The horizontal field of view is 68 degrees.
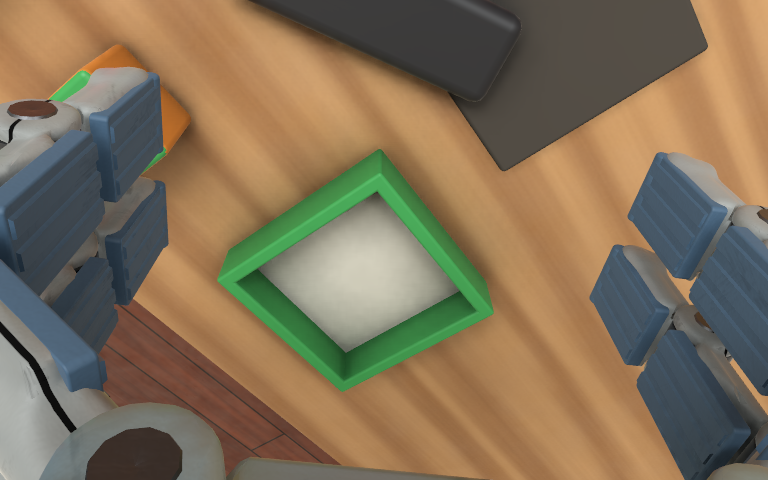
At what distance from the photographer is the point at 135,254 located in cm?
13.1

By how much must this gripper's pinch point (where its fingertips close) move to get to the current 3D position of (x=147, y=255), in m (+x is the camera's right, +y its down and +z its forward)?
(-0.063, 0.015, -0.008)

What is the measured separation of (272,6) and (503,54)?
4.69 inches

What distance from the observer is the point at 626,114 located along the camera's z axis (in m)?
0.34

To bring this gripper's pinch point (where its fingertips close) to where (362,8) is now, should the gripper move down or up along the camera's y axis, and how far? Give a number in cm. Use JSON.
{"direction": "up", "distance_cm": 10.4}

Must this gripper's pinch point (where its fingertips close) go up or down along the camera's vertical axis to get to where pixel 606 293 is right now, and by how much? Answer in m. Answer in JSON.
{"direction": "down", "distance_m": 0.026}

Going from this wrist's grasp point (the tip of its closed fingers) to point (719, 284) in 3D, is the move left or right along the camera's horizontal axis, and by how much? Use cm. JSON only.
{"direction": "right", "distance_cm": 6.2}

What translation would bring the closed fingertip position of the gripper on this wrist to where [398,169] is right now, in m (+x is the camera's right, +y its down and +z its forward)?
(0.005, -0.033, 0.205)

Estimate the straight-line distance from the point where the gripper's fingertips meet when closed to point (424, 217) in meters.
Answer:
0.20

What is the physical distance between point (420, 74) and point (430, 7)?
0.112 ft

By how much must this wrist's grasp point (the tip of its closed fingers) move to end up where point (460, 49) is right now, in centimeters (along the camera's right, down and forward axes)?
(3.5, -8.7, 14.3)

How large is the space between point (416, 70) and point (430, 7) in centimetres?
3.2

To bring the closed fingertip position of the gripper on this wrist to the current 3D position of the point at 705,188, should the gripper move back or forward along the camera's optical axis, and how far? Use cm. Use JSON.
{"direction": "back", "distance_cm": 2.3}

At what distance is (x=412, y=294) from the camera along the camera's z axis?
1.314 feet

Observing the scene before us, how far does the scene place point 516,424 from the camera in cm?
48.8

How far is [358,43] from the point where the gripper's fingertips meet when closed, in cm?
17.0

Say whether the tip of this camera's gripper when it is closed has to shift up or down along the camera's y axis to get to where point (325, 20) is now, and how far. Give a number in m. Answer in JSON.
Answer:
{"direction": "up", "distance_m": 0.099}

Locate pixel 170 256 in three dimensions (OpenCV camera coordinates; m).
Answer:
(-0.146, 0.011, 0.388)

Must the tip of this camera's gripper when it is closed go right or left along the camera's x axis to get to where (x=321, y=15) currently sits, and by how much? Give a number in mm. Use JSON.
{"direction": "left", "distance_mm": 36}

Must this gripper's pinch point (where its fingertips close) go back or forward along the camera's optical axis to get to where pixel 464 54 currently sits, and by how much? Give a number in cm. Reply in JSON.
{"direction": "forward", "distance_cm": 14.5}
